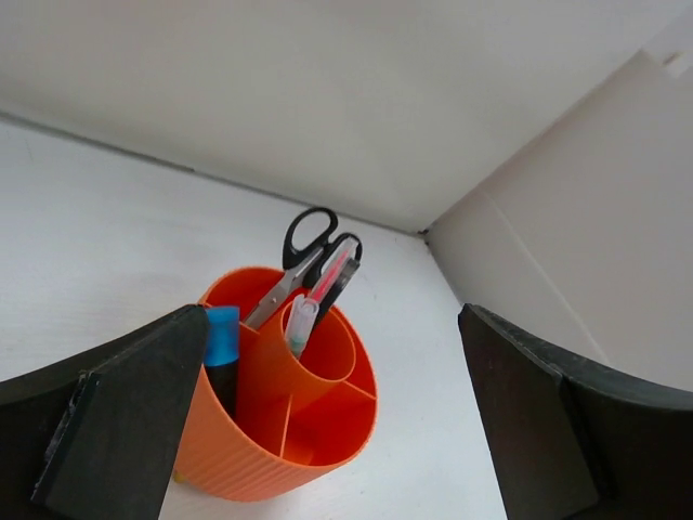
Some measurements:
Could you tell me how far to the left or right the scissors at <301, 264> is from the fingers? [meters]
The horizontal offset in the image from the tool tip to the scissors at <301, 264> is 0.031 meters left.
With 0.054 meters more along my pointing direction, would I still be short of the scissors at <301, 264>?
yes
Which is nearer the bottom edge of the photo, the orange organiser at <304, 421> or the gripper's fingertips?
The orange organiser at <304, 421> is closer to the bottom edge than the gripper's fingertips.
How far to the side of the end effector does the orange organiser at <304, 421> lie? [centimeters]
The left-right offset of the orange organiser at <304, 421> with respect to the end effector is 2.9 centimeters left.
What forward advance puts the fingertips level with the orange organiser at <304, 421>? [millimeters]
The orange organiser at <304, 421> lies ahead of the gripper tips, along the gripper axis, by 33 millimeters.
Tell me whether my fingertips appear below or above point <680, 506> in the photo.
In the photo, the fingertips are above point <680, 506>.
